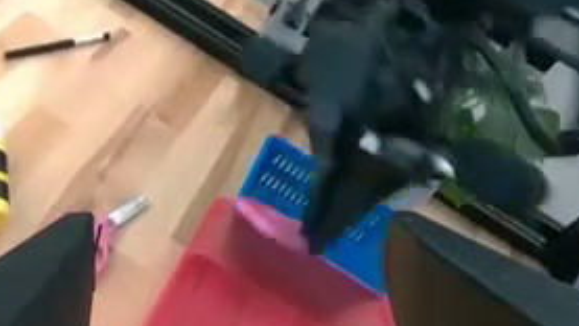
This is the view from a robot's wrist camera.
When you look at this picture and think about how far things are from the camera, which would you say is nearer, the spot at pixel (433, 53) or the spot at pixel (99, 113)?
spot at pixel (433, 53)
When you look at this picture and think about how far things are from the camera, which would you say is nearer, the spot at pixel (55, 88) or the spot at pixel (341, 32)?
spot at pixel (341, 32)
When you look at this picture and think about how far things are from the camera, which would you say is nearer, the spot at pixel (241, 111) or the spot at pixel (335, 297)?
spot at pixel (335, 297)
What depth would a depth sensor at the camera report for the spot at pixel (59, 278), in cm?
8.1
